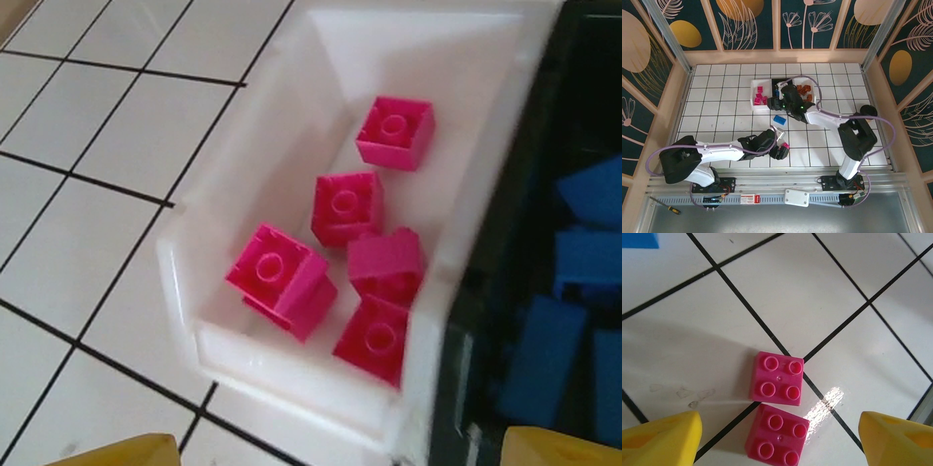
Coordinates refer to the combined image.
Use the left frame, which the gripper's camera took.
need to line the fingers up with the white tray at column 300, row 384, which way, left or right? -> Left
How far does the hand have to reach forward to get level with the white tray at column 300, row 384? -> Approximately 9.7 centimetres
